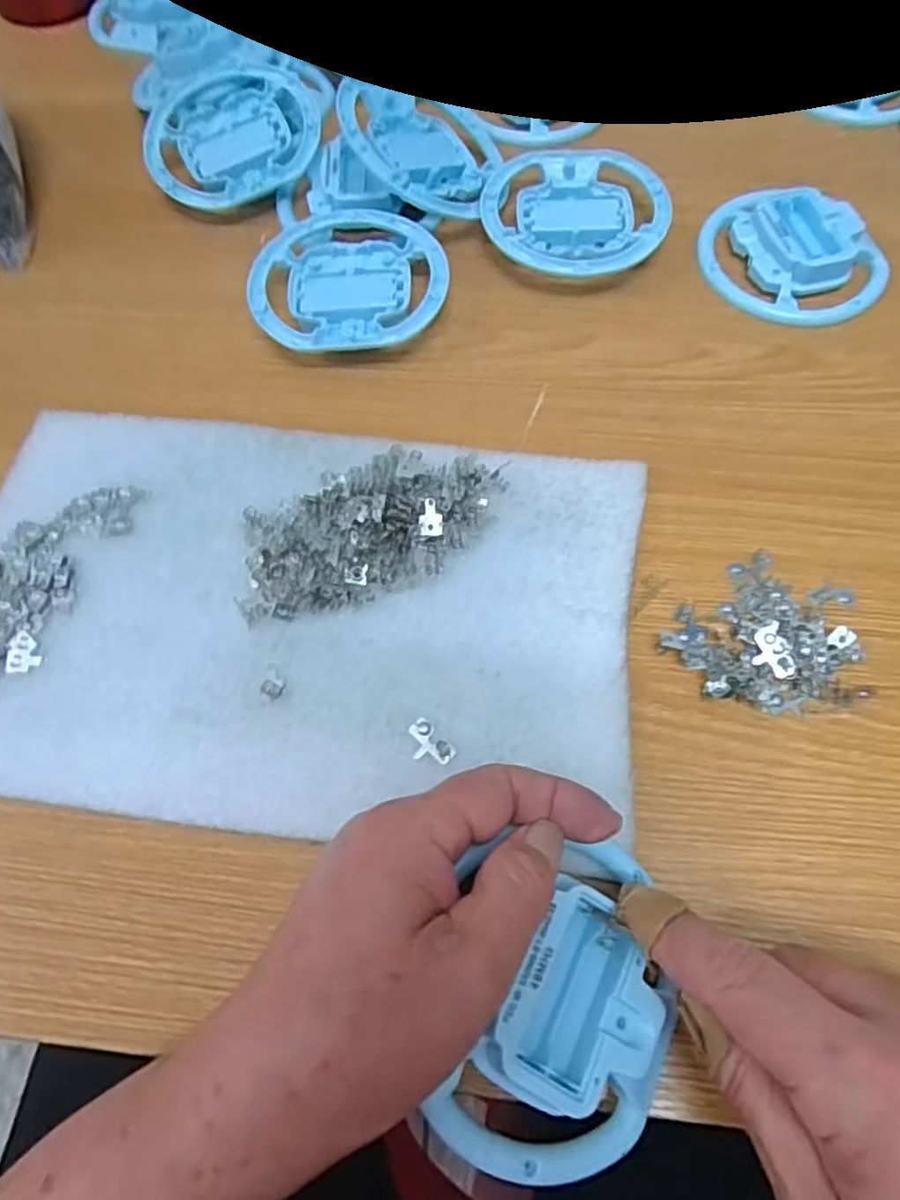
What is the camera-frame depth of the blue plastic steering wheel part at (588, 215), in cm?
39.7
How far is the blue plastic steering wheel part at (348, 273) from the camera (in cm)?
38.0
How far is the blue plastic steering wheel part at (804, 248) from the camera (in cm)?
38.4
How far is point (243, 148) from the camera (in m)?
0.406
